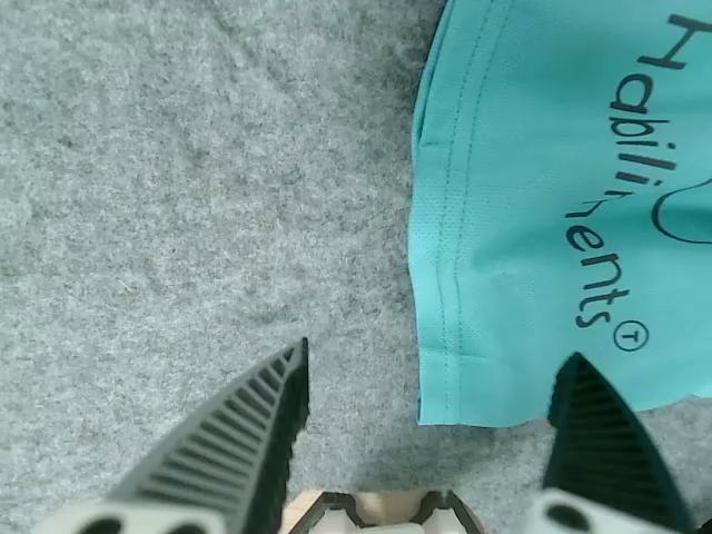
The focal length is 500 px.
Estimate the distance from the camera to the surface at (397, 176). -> 16.3 cm
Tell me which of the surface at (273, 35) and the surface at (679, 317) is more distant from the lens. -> The surface at (679, 317)
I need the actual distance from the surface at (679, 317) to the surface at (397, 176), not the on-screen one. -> 11.8 cm
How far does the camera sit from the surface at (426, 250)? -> 17.2 cm
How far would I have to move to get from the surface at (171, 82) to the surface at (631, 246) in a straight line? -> 15.8 cm
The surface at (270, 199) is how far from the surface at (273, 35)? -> 4.9 cm
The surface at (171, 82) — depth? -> 14.6 cm
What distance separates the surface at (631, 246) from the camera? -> 17.5 cm
